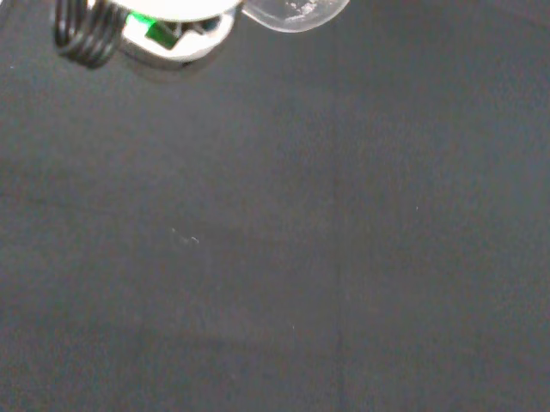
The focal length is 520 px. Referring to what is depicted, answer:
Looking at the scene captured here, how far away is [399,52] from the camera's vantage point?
19.01 inches

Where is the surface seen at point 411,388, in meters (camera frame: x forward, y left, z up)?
(0.327, -0.082, -0.112)

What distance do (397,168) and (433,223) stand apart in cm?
5.1

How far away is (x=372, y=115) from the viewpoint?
432 mm

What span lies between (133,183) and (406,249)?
0.638 feet

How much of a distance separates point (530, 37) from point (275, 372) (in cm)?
47.4

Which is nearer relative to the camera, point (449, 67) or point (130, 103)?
point (130, 103)

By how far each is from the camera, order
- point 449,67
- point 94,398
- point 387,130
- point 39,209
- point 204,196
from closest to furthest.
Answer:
point 94,398 → point 39,209 → point 204,196 → point 387,130 → point 449,67

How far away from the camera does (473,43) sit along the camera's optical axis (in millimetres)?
529

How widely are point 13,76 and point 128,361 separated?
19.7 centimetres

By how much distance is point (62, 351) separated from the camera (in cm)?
27.1

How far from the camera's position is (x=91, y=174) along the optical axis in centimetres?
32.3

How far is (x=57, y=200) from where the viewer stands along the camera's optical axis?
30.8 centimetres

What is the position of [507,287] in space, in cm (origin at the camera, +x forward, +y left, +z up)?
(39.2, -17.0, -6.0)

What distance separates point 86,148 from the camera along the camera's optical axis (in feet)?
1.085

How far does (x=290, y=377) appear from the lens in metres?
0.304

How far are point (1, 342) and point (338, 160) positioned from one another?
9.78 inches

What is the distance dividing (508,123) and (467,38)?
4.11 inches

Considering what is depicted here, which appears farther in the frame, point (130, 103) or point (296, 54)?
point (296, 54)

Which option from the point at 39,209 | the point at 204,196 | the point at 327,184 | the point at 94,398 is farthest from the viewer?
the point at 327,184

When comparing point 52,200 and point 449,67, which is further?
point 449,67

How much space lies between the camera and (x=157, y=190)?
33.3cm

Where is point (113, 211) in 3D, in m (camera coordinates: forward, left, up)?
(0.317, 0.098, -0.003)
